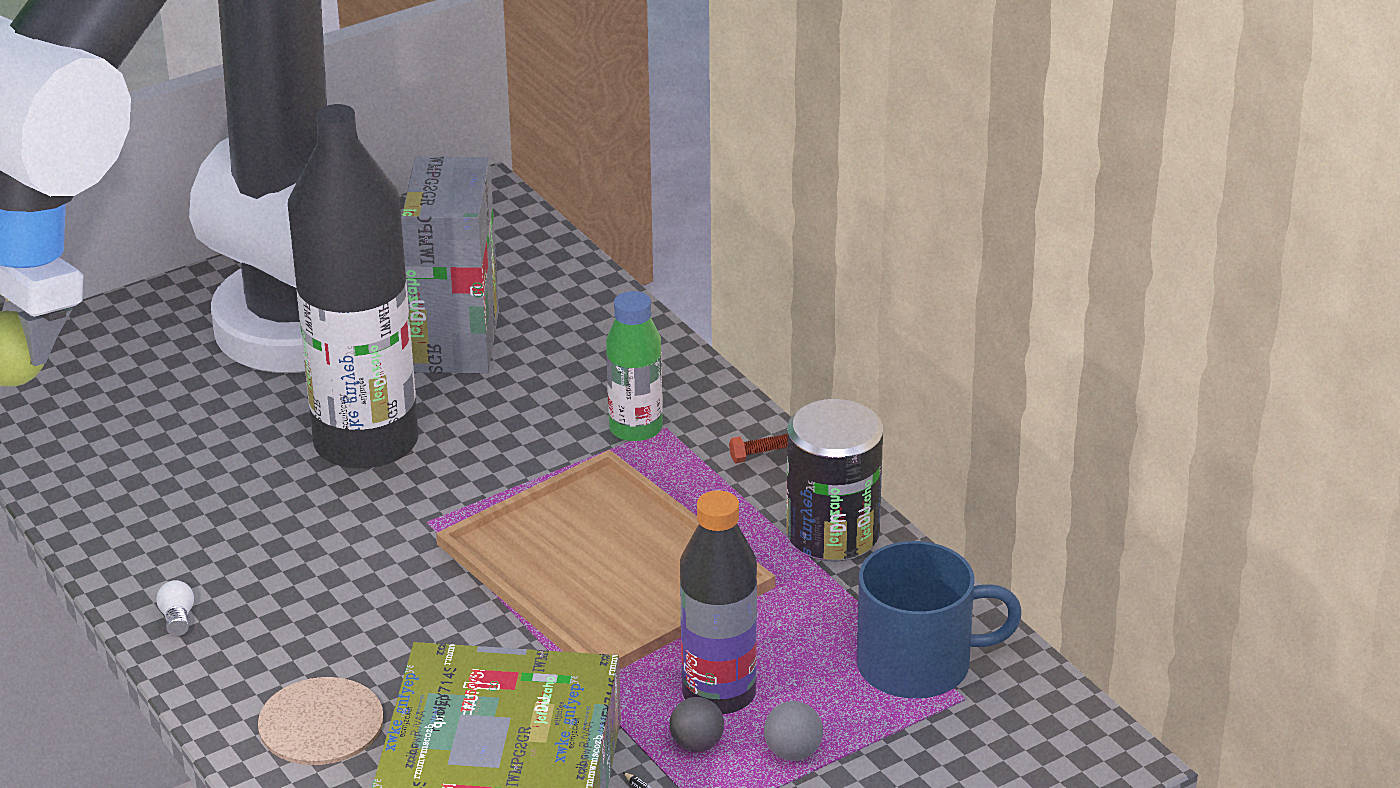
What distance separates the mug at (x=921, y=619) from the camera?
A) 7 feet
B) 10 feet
A
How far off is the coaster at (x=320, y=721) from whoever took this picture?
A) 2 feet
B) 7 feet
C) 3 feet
B
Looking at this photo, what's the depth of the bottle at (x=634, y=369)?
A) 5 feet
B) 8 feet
B
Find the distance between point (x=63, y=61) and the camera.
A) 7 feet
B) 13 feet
A
